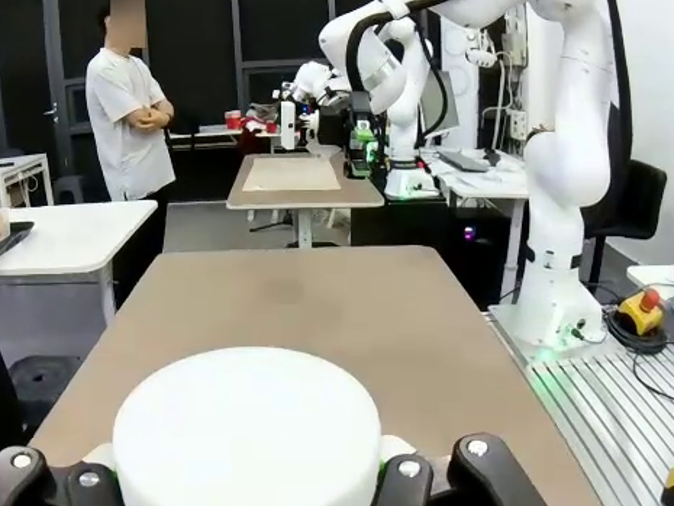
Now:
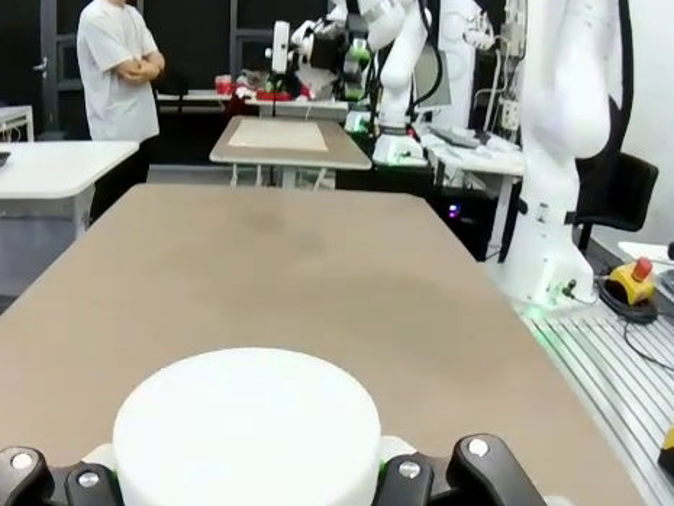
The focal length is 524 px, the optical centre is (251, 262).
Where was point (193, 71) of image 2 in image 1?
[201, 103]
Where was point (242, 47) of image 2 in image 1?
[249, 79]
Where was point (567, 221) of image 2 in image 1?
[573, 264]
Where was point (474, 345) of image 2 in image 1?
[482, 416]
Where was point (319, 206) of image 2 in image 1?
[337, 266]
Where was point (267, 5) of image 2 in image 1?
[270, 35]
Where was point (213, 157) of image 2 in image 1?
[230, 206]
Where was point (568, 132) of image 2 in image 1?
[571, 182]
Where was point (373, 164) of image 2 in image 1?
[386, 200]
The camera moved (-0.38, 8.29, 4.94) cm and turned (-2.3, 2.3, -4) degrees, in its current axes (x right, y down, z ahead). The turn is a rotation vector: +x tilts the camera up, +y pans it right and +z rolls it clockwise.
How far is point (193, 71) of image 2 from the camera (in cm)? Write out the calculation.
In image 1: (201, 103)
Lens distortion: too large to triangulate
Estimated depth ~ 448.2 cm
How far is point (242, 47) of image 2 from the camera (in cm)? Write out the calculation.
In image 1: (249, 79)
Lens distortion: too large to triangulate
Estimated depth ~ 440.0 cm
